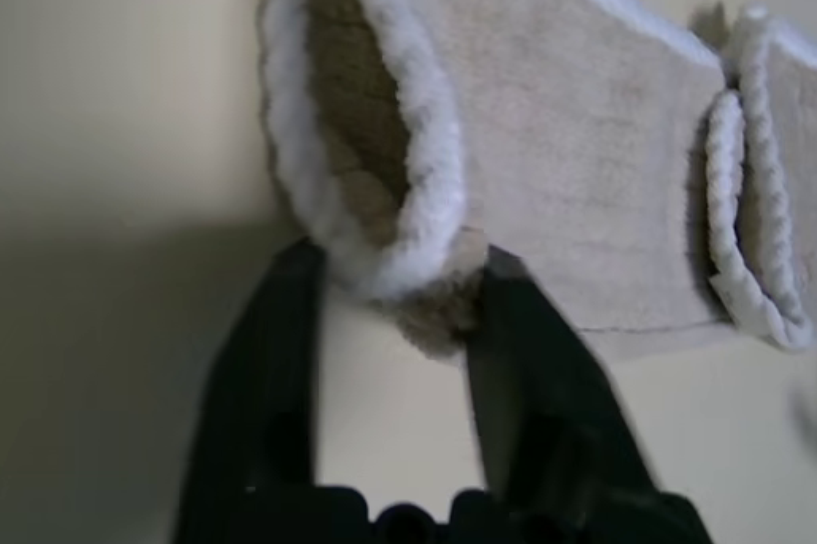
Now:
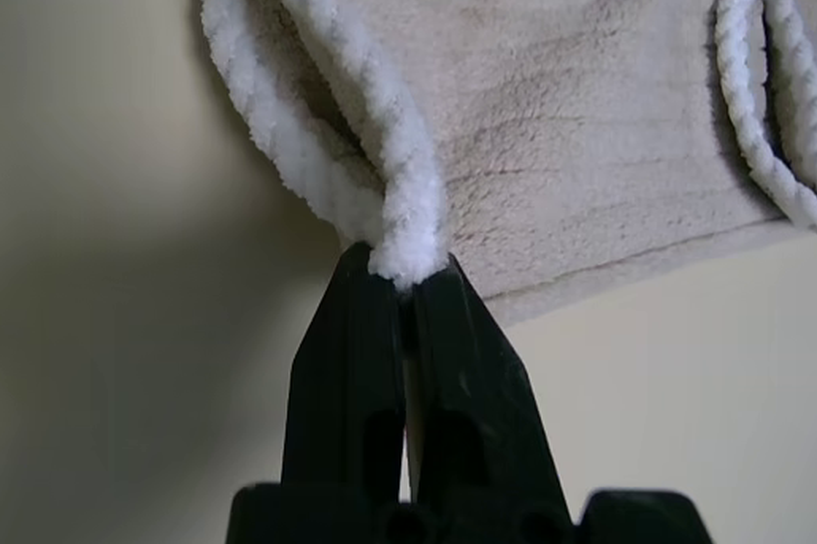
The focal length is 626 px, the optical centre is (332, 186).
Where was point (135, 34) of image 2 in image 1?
[126, 66]
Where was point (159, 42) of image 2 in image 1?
[155, 80]
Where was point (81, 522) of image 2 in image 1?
out of view
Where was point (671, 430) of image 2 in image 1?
hidden
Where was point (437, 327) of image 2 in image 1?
on the gripper
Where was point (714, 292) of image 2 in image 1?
[657, 396]
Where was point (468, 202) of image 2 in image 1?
hidden
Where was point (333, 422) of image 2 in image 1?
on the gripper
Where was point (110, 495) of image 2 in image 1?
out of view
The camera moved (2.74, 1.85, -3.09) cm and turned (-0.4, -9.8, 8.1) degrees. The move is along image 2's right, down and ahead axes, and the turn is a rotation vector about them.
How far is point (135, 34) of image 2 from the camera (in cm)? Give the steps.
Same point in image 1: (126, 66)
Lens distortion: small
Without the rotation = (126, 66) rotated by (0.4, 9.8, -8.1) degrees = (225, 88)
Shift in x = 225 - 135 = 90 px
Pixels from centre = 225 - 332 = -107 px
Depth = (focal length * move right - pixels from centre * move ahead) / shift = (626 * 2.74 - (-107) * (-3.09)) / 90 = (1715.24 - 330.63) / 90 = 1384.61 / 90 = 15.4 cm
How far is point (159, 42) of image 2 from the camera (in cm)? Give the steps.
Same point in image 1: (155, 80)
Lens distortion: small
Without the rotation = (155, 80) rotated by (0.4, 9.8, -8.1) degrees = (253, 97)
Shift in x = 253 - 159 = 94 px
Pixels from centre = 253 - 332 = -79 px
Depth = (focal length * move right - pixels from centre * move ahead) / shift = (626 * 2.74 - (-79) * (-3.09)) / 94 = (1715.24 - 244.11) / 94 = 1471.13 / 94 = 15.7 cm
